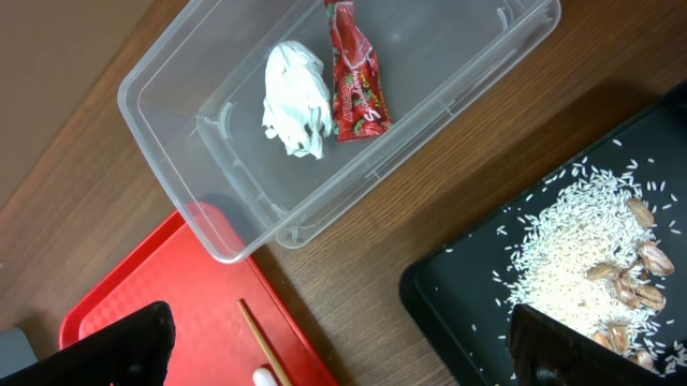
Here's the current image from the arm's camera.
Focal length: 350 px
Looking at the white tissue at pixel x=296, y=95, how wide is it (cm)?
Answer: 6.1 cm
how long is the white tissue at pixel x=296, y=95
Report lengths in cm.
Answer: 10.3 cm
